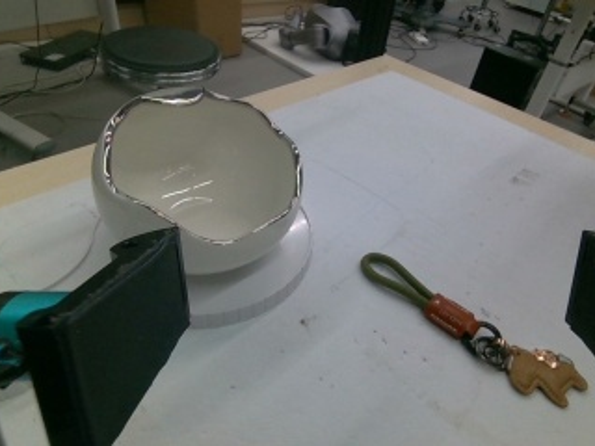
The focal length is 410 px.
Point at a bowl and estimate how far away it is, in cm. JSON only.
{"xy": [198, 162], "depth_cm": 31.0}
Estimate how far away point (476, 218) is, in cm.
41.6
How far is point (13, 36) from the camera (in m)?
1.974
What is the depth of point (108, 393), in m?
0.060
